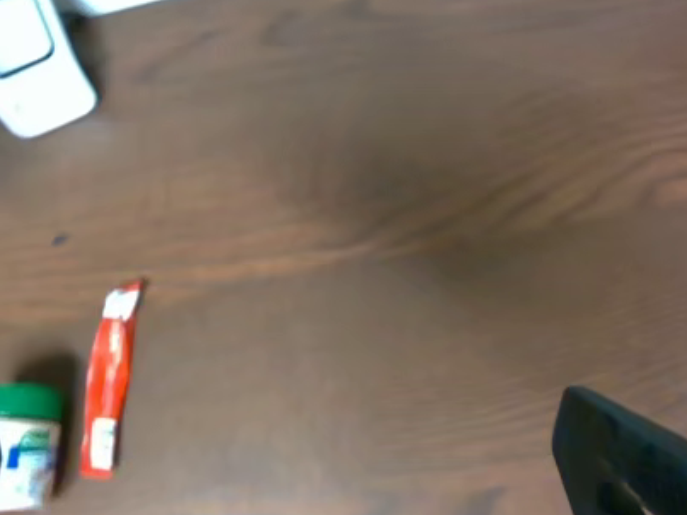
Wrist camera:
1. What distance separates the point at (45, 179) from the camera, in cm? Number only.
50.1
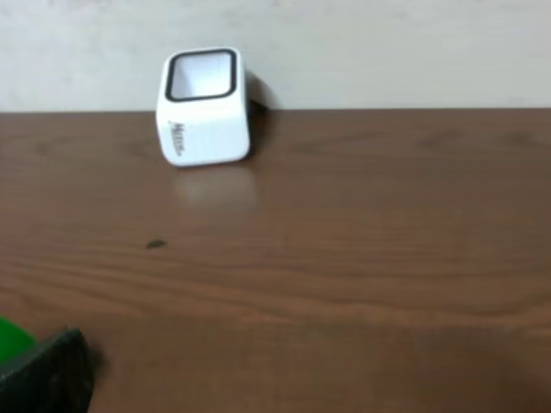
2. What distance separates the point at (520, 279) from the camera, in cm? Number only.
33.2
